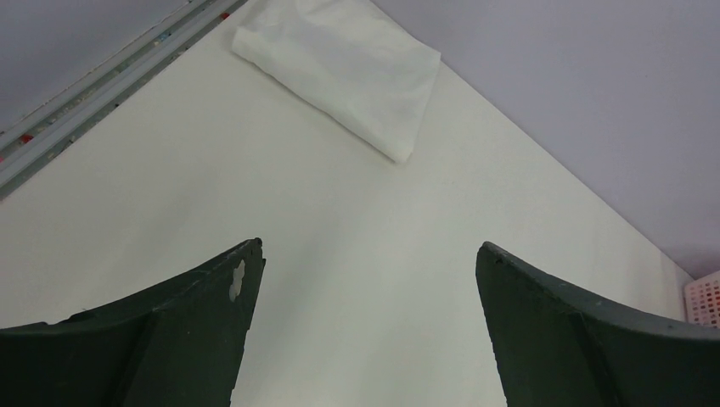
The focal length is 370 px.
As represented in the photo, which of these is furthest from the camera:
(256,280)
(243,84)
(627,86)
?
(627,86)

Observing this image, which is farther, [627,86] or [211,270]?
[627,86]

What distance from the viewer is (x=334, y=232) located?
0.407m

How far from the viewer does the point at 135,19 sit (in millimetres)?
396

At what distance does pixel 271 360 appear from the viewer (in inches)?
13.11

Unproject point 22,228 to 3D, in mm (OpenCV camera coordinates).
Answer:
(-270, 20, 285)

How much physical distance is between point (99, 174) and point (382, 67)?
1.150ft

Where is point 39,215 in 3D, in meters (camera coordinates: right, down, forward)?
(-0.263, 0.010, 0.292)

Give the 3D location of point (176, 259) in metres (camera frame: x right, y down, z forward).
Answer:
(-0.170, 0.050, 0.327)

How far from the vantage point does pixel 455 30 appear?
56.7 centimetres

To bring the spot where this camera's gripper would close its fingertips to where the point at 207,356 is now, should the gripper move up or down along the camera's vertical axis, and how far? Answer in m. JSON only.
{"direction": "down", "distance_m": 0.023}

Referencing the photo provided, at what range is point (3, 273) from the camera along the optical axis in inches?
10.66

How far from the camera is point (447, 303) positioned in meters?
0.445

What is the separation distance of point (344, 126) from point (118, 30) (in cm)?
26.1

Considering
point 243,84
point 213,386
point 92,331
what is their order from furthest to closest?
point 243,84, point 213,386, point 92,331

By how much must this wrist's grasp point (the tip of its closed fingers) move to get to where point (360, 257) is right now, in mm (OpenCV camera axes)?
(-6, 41, 263)

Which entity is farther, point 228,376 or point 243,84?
point 243,84

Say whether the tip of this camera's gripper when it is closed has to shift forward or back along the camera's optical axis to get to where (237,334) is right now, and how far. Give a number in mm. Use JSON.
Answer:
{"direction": "back", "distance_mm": 27}

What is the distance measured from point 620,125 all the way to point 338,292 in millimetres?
523

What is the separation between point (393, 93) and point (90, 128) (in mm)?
336

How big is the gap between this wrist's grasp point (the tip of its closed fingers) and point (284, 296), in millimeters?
235

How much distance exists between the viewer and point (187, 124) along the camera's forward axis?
0.374 meters

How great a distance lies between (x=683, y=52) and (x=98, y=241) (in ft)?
2.296

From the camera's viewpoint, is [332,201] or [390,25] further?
[390,25]

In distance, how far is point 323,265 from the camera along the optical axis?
0.388m

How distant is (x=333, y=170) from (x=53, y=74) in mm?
283

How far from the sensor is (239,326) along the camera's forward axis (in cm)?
12.5
